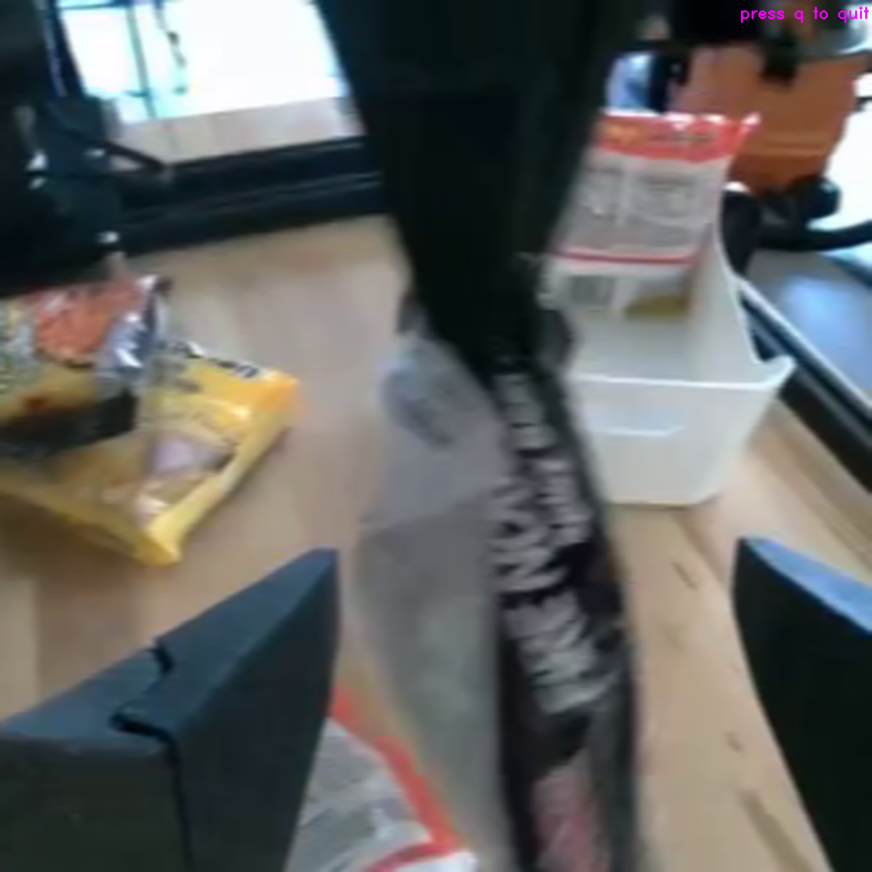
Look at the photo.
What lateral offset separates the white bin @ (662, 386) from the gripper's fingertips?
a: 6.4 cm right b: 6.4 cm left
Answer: a
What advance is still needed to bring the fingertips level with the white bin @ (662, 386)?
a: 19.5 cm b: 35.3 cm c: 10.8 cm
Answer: a
